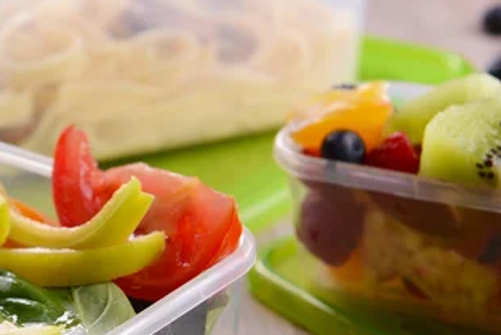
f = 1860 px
Question: Between the kiwi slice seen at 444,101 and the sliced vegetable seen at 53,260, which is nearer the lens?
Answer: sliced vegetable

Question: Estimate the real-world distance between the sliced vegetable seen at 53,260 and the kiwi slice seen at 444,101. In inches, please. No need to be exact. Leave out the unit.
Answer: 6

Question: I want to know how far the spot at pixel 26,271 is from the camera. In inches, please. No need to be exact. Leave out the unit.
Answer: 18

Question: What is the Euclidean distance between the spot at pixel 295,29 and the spot at pixel 26,271 (inches)? No need to be exact. Leave out the unit.
Answer: 10

Question: Looking at this photo, what's the depth of the spot at pixel 295,29 (inches)? No need to be exact. Leave out the unit.
Answer: 27

